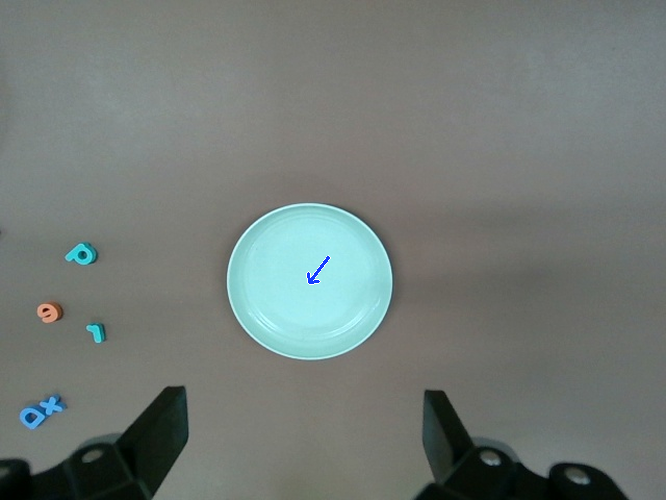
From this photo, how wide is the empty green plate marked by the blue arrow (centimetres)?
About 20 cm.

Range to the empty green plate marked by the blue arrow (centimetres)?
About 50 cm.

